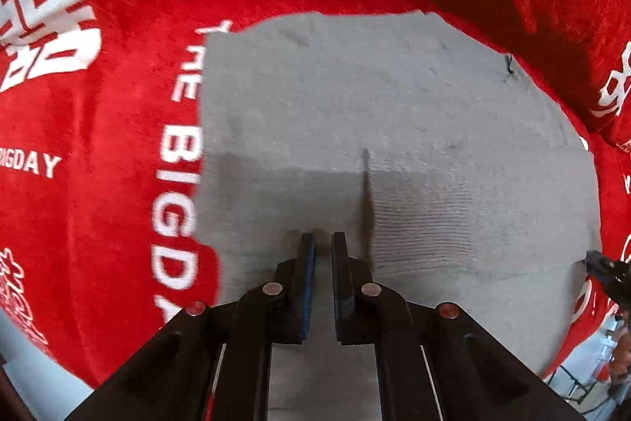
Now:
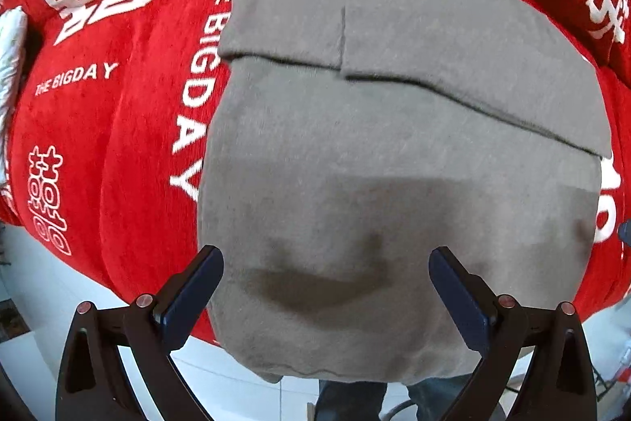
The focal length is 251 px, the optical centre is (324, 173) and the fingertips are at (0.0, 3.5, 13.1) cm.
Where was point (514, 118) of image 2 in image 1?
[523, 268]
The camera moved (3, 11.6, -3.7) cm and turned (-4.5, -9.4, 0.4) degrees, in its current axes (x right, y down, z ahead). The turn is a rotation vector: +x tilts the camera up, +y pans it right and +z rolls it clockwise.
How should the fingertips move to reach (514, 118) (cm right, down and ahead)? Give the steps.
In image 1: (523, 268)
Lens distortion: too large to triangulate
Depth by eye: about 16.4 cm
Right of the camera: about 16.3 cm
Down from the camera: about -4.7 cm
From the fingertips = (right, down, depth) - fingertips = (16.3, -4.7, 16.4) - (0.0, 3.5, 13.1) = (16.3, -8.2, 3.3) cm
Between the fingers? no
